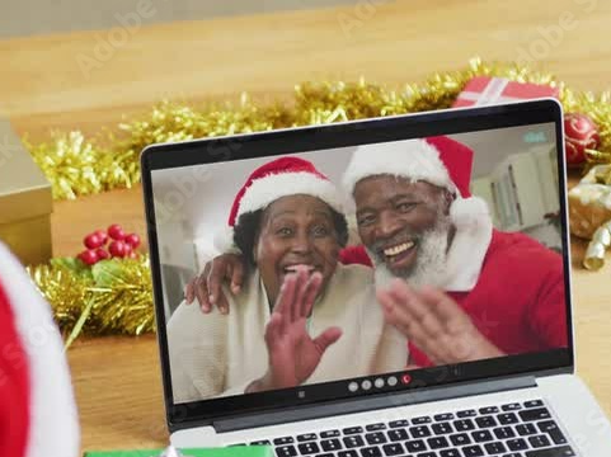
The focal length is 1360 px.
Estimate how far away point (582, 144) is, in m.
1.56
